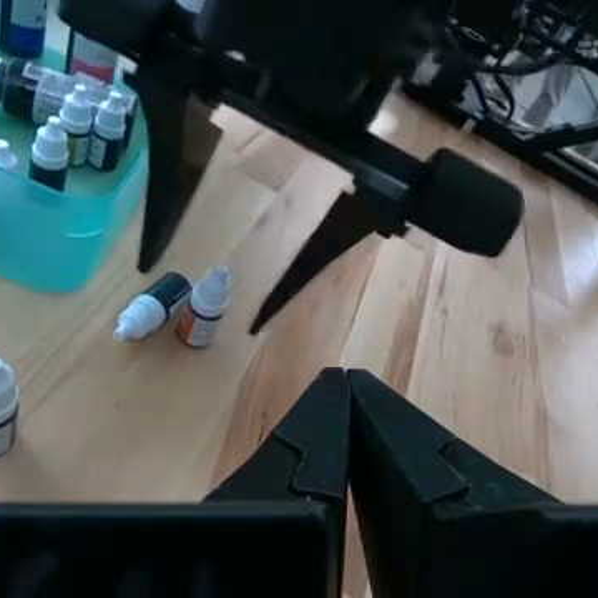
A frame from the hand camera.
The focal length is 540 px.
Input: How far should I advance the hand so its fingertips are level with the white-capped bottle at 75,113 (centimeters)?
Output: 24 cm along the approach axis.
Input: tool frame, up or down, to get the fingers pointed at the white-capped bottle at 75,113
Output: The gripper should go up.
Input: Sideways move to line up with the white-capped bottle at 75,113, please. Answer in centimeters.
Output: From here, 15 cm to the left.
